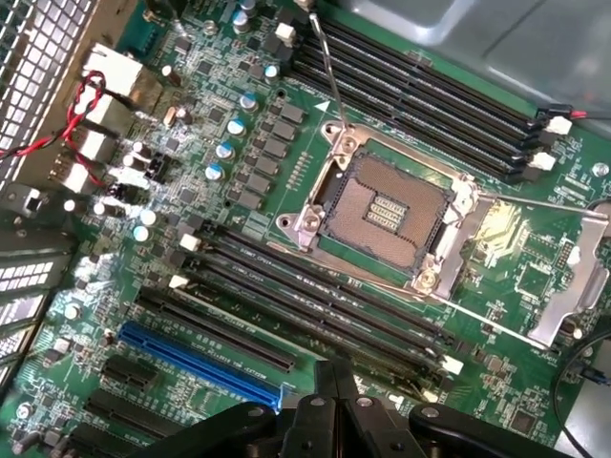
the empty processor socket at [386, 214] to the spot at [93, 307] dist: 16.9 cm.
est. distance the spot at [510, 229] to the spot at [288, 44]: 15.7 cm.
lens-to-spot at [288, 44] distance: 19.2 cm.
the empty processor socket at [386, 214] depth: 20.8 cm.
